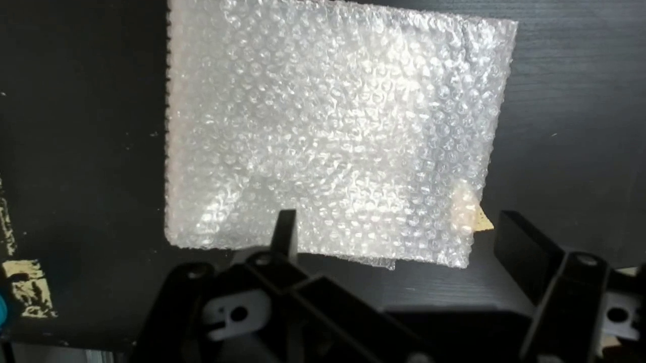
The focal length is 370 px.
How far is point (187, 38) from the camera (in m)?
0.326
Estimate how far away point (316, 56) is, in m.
0.316
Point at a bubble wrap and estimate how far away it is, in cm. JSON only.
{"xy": [313, 126], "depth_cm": 32.9}
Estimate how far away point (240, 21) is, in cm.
31.9
